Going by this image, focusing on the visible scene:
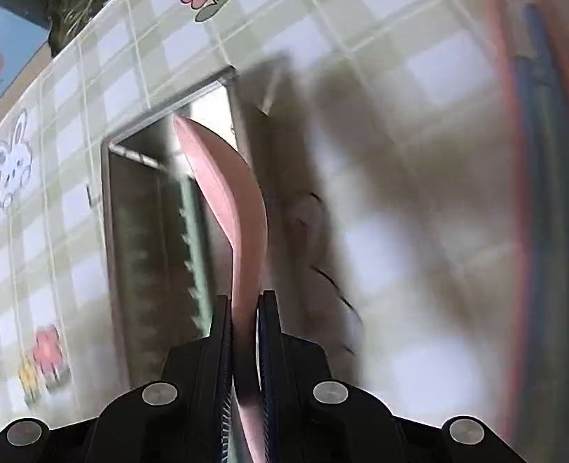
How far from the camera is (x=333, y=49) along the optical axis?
21.8 cm

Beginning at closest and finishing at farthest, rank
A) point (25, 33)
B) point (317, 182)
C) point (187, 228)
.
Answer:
1. point (317, 182)
2. point (187, 228)
3. point (25, 33)

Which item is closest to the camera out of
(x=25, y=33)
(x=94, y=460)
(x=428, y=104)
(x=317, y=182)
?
(x=94, y=460)

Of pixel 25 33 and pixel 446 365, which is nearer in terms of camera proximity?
pixel 446 365

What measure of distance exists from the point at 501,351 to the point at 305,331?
91mm

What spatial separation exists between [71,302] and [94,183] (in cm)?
9.0

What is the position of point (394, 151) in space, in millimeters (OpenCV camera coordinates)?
(52, -37, 196)

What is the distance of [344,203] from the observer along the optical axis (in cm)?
20.4

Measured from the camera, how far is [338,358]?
19.3 centimetres

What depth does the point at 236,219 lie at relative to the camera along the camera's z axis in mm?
118

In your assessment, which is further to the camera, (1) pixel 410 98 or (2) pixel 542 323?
(1) pixel 410 98

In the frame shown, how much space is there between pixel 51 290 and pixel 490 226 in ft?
0.991

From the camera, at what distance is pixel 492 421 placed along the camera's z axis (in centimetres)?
15.6

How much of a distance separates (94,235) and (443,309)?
231 millimetres

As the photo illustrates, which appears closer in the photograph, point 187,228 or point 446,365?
point 446,365

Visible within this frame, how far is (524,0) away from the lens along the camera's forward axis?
6.72 inches

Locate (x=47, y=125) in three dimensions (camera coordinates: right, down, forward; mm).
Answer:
(-215, -95, 344)

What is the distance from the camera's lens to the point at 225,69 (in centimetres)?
19.6

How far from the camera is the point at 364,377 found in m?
0.186

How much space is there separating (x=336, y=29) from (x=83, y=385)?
0.932 feet

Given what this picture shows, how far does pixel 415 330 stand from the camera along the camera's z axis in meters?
0.179

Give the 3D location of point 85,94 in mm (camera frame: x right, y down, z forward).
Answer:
(-164, -114, 321)

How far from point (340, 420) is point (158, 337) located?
0.172 m
